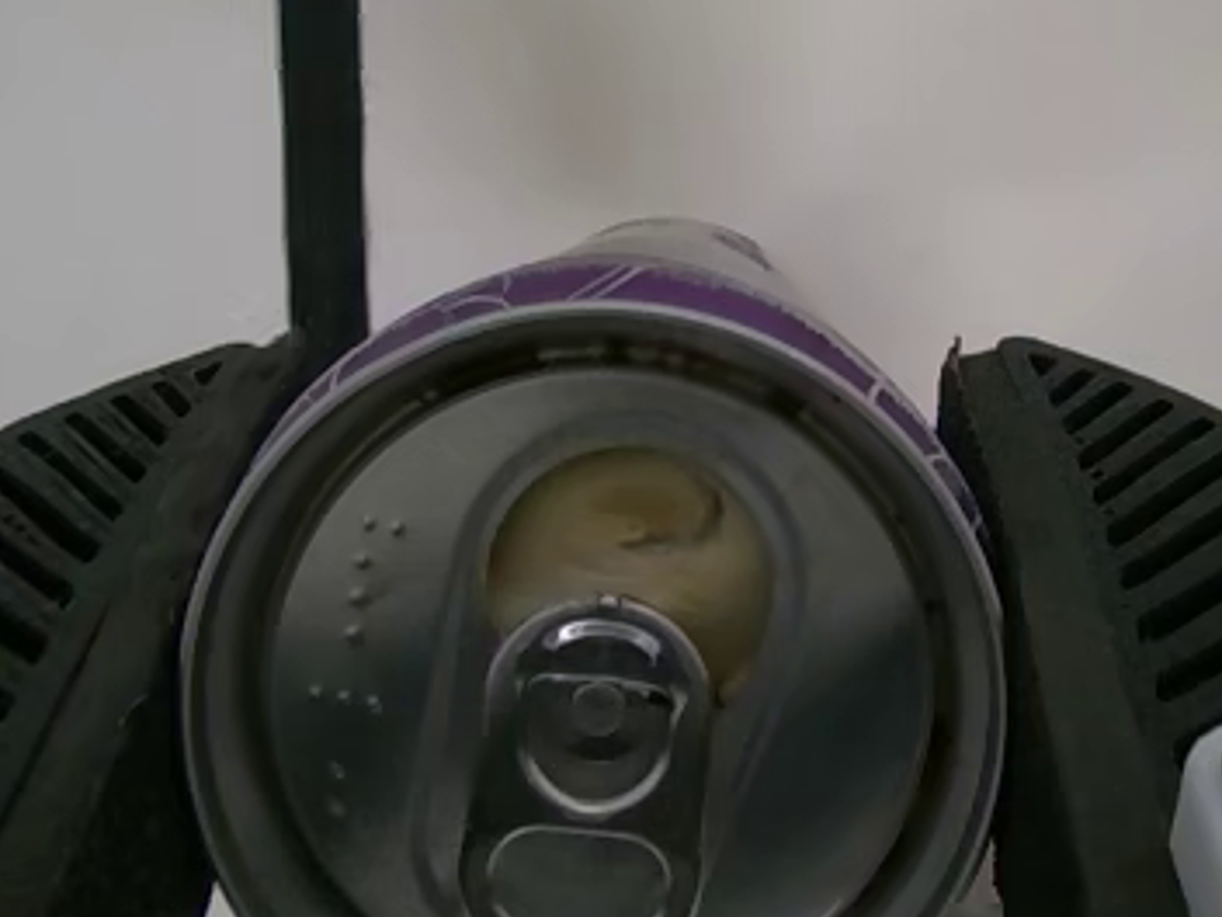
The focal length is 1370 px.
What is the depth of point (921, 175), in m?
0.33
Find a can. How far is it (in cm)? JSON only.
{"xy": [598, 647], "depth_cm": 8.7}
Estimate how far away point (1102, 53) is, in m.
0.33
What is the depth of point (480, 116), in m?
0.32
